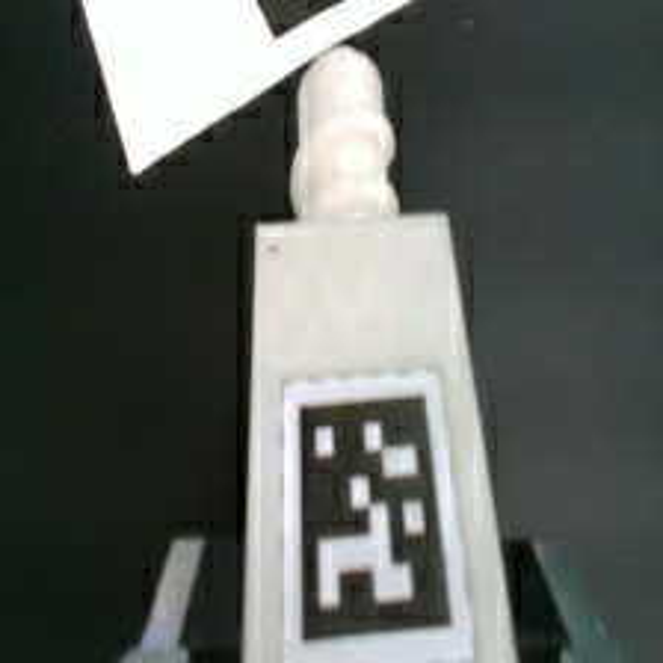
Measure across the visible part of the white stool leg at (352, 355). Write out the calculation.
Real size ≈ 3.4 cm
Edges: (253, 355), (469, 355)
Size in pixels = 469 - 253 = 216 px
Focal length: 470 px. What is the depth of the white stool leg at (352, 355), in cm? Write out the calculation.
Depth = focal length * real size / size in pixels = 470 * 3.4 / 216 = 7.4 cm
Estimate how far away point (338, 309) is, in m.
0.077
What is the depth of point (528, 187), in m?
0.137
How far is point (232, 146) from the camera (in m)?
0.139
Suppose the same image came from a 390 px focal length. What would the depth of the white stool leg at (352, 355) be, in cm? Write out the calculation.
Depth = focal length * real size / size in pixels = 390 * 3.4 / 216 = 6.1 cm
